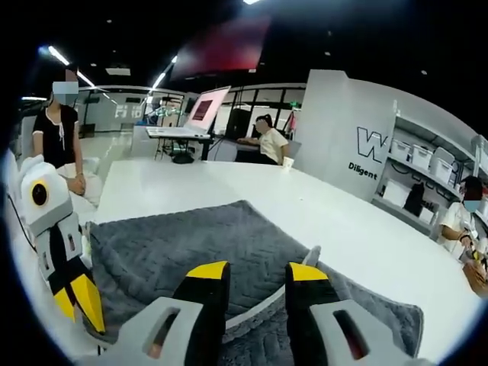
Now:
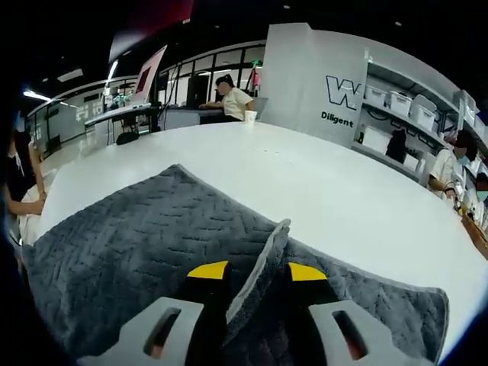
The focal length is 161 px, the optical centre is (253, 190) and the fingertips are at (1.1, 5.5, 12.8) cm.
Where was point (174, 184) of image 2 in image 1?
[243, 214]
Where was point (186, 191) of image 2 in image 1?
[253, 221]
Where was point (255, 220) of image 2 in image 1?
[297, 246]
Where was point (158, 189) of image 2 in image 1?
[230, 216]
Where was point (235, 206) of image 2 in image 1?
[284, 236]
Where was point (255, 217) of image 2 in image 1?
[296, 244]
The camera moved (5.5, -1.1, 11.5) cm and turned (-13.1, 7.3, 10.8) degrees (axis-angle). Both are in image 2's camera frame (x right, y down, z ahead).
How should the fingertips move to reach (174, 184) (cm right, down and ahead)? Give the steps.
Same point in image 1: (243, 214)
Lens distortion: too large to triangulate
Estimated depth ≈ 21.5 cm
Right of the camera ≈ -11.5 cm
Down from the camera ≈ -1.0 cm
Offset = (right, down, depth) - fingertips = (-11.5, -1.0, 21.5) - (1.1, 5.5, 12.8) = (-12.6, -6.5, 8.7) cm
Would the fingertips close on that exact spot? no
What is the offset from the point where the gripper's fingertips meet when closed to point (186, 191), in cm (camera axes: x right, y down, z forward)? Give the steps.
Same point in image 1: (253, 221)
Lens distortion: too large to triangulate
Estimated depth ≈ 20.4 cm
Right of the camera ≈ -9.0 cm
Down from the camera ≈ 0.1 cm
Offset = (right, down, depth) - fingertips = (-9.0, 0.1, 20.4) - (1.1, 5.5, 12.8) = (-10.1, -5.4, 7.6) cm
Would the fingertips close on that exact spot? no
